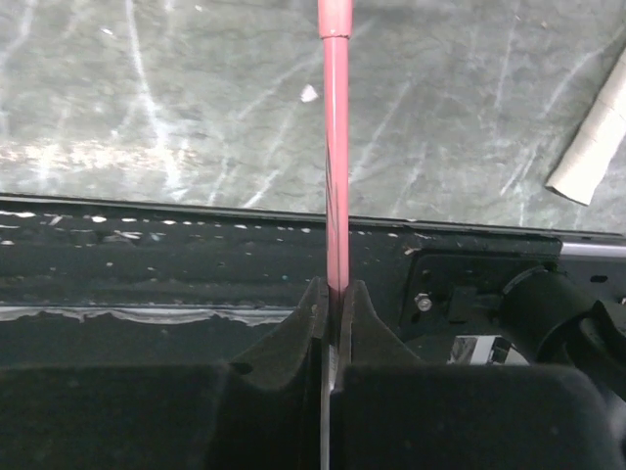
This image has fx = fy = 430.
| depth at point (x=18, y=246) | 0.263 m |
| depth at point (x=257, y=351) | 0.083 m |
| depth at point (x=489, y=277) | 0.298 m |
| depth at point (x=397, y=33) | 0.232 m |
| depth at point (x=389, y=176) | 0.268 m |
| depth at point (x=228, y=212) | 0.272 m |
